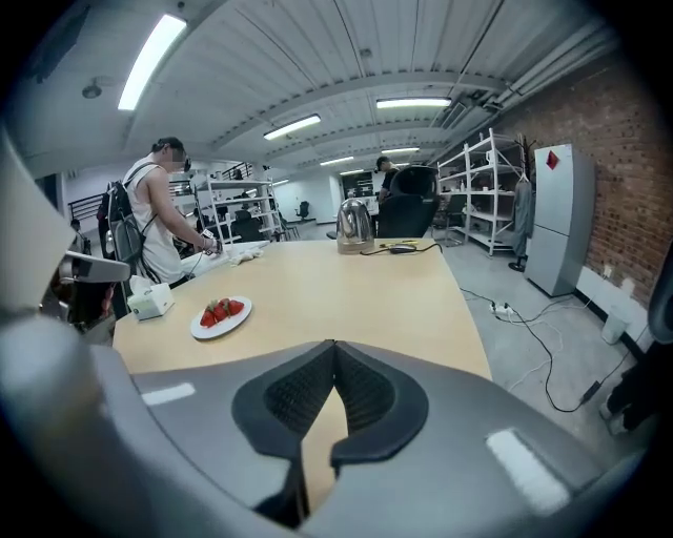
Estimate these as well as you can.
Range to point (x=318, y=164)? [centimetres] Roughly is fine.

About 460 centimetres.

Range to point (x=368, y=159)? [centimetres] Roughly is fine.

About 448 centimetres.

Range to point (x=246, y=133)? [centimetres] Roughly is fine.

About 245 centimetres.

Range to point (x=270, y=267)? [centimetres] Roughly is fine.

About 59 centimetres.

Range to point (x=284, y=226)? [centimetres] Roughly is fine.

About 442 centimetres.

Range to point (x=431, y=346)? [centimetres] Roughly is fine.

About 19 centimetres.

